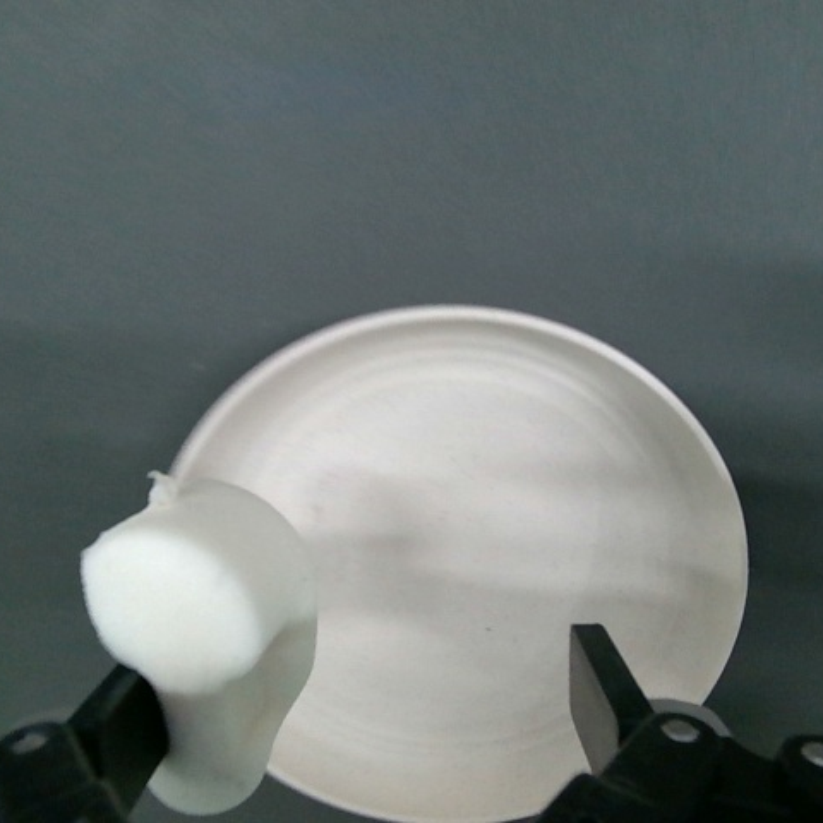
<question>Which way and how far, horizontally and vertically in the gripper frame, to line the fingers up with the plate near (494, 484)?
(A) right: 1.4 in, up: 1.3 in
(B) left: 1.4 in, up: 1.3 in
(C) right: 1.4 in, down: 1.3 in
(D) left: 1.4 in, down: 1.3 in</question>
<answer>A</answer>
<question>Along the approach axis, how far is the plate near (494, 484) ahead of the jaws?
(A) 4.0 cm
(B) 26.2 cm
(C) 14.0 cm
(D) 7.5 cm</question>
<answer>D</answer>
